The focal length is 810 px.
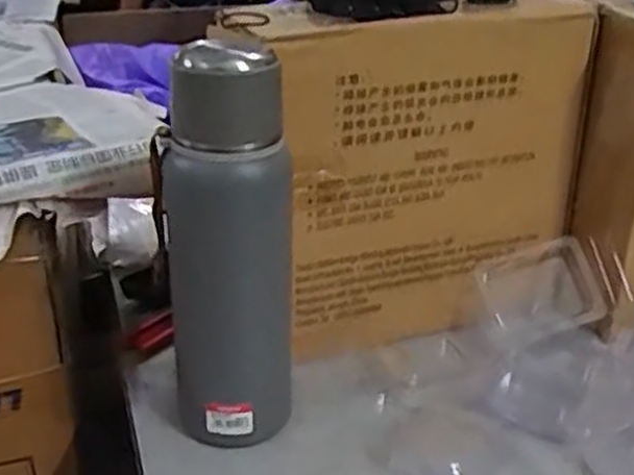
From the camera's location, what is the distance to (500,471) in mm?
553

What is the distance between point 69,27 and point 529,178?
1090 mm

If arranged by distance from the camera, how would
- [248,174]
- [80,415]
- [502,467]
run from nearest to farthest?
[248,174] < [502,467] < [80,415]

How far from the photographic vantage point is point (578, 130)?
673mm

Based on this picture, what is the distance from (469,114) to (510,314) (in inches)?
8.21

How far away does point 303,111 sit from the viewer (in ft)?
1.882

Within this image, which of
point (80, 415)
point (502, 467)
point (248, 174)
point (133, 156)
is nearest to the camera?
point (248, 174)

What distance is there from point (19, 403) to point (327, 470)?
0.944ft

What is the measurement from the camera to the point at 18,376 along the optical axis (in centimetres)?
67.1

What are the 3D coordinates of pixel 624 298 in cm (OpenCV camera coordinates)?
(25.9, 5.1, 68.4)

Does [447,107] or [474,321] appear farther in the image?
[474,321]

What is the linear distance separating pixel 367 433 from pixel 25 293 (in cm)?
29.4

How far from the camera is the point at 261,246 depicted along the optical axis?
528 millimetres

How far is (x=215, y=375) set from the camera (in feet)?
1.932

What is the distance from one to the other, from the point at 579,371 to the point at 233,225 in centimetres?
30.8

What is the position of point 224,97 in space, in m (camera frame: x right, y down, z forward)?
(-0.055, -0.083, 0.477)

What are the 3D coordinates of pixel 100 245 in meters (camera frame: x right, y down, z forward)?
(-0.158, 0.006, 0.589)

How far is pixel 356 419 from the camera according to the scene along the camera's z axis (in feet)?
1.997

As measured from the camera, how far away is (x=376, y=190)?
0.633 m

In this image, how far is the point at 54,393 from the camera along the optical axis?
691mm

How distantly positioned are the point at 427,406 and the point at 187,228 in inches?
9.25

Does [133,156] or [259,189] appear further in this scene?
[133,156]

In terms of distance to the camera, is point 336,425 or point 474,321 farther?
point 474,321
